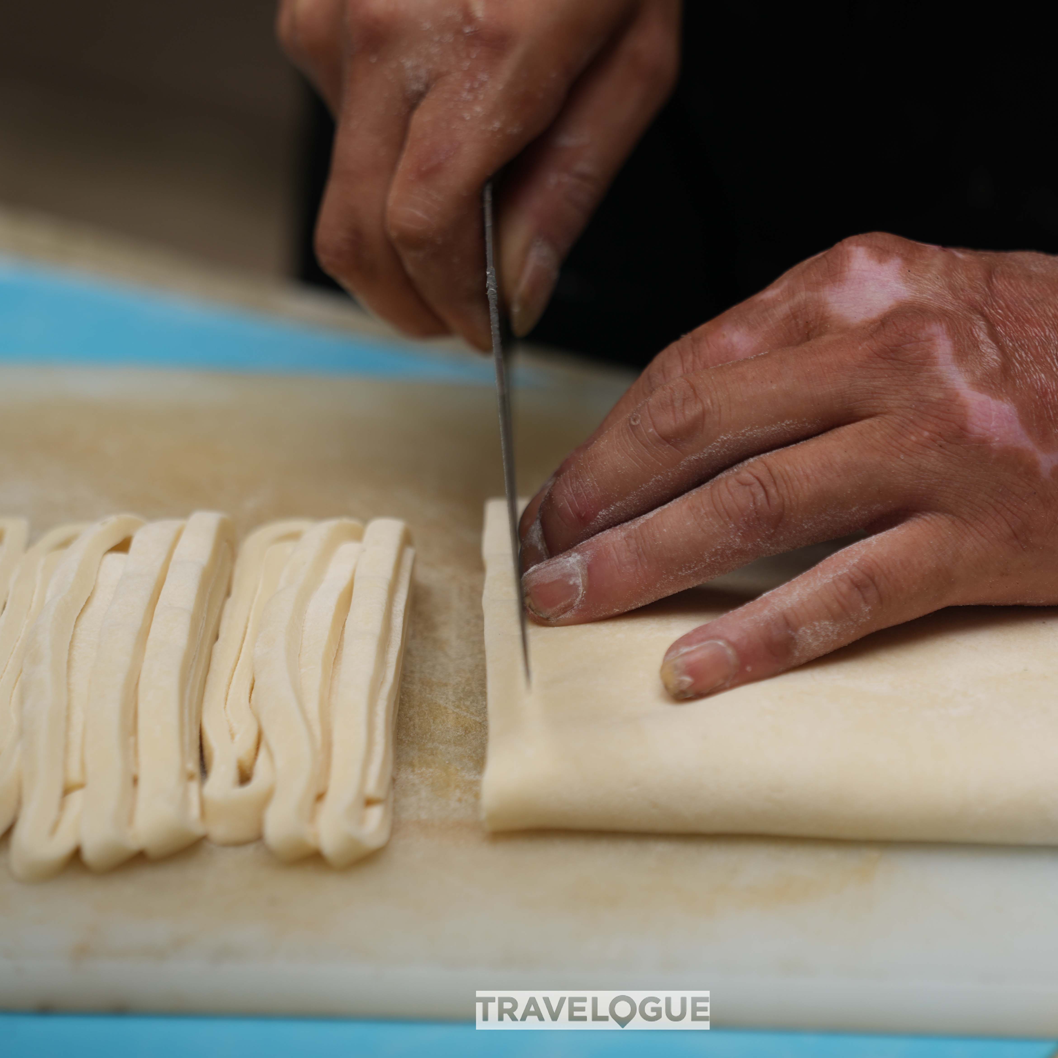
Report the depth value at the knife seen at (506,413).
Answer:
Approximately 36.2 centimeters.
